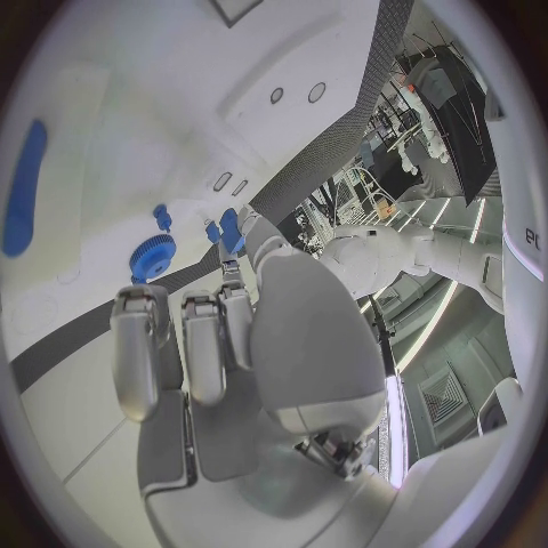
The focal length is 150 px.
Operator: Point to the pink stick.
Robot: I can't answer that: there isn't a pink stick in the photo.
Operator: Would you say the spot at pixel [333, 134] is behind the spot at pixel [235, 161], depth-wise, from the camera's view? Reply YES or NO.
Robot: YES
